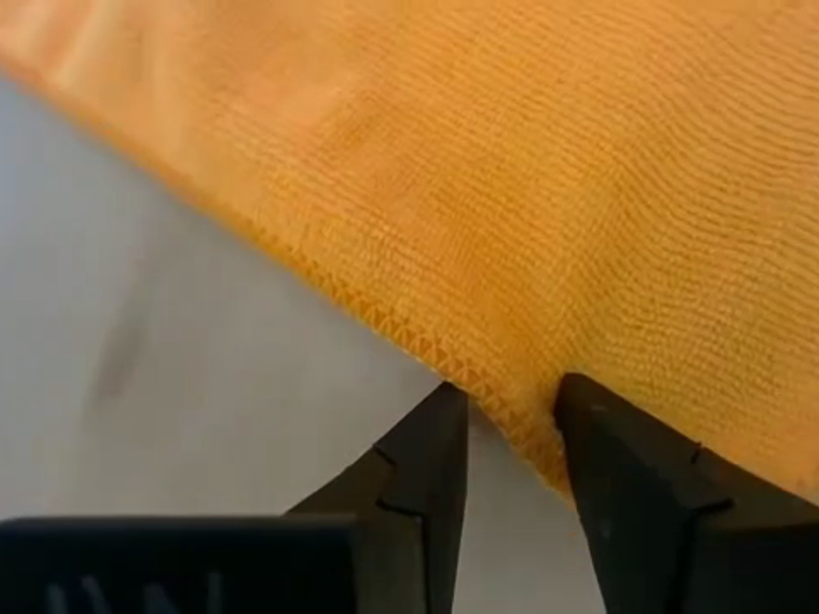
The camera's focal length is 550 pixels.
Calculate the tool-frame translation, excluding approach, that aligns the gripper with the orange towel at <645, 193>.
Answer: 2.6 centimeters to the right and 4.1 centimeters up
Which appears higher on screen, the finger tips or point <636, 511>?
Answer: the finger tips
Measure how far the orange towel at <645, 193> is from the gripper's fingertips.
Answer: 4.9 centimeters
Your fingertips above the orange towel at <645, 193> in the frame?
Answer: no
